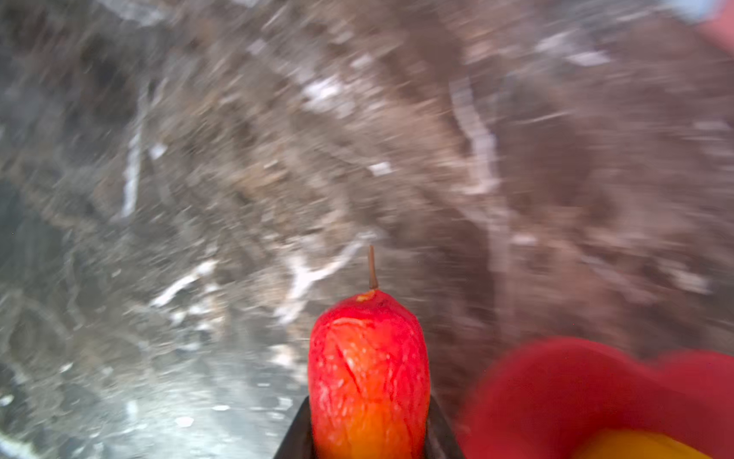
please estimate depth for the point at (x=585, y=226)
approx. 191mm
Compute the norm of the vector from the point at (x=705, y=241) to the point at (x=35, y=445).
approx. 413mm
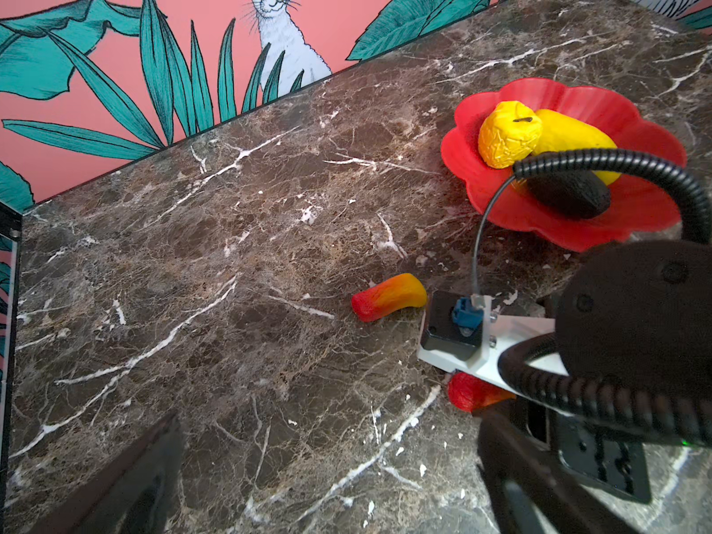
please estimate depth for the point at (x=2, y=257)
approx. 425mm
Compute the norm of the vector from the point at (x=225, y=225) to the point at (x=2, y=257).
approx. 379mm
